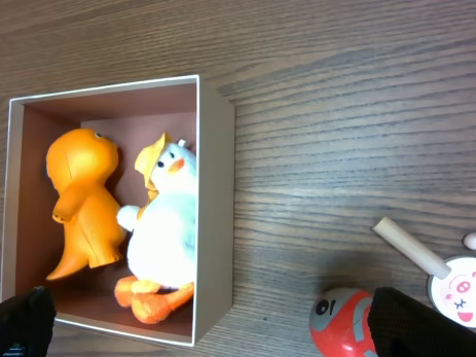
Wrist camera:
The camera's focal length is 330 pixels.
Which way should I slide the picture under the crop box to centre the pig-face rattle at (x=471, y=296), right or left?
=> left
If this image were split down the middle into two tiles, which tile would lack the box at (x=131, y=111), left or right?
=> right
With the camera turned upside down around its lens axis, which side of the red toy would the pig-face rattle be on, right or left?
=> left
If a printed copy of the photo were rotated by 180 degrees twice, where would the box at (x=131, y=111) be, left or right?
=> left
